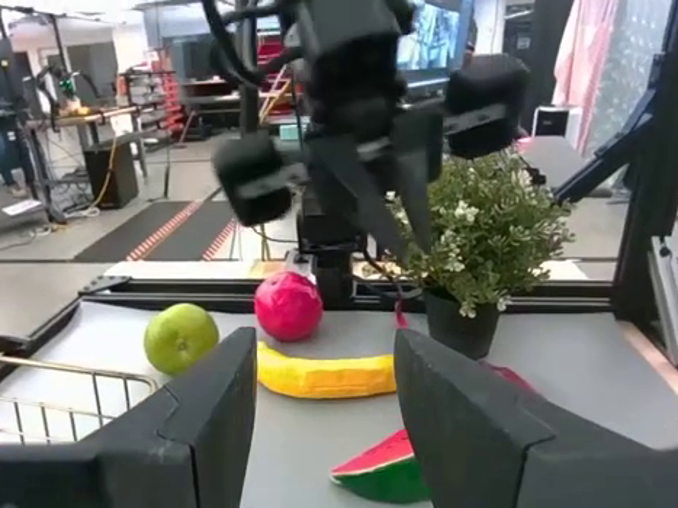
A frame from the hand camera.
side-to-side offset of the bushy potted plant from fingertips
(Unit: cm) Format: JSON Use signs: + is left.

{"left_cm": -18.7}

remaining fingertip advance to the bushy potted plant? (Unit: cm) Format: JSON

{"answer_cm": 31.7}

how far from the yellow fruit at pixel 301,378 are the gripper tips right now
(Unit: cm) Format: JSON

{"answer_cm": 35.7}

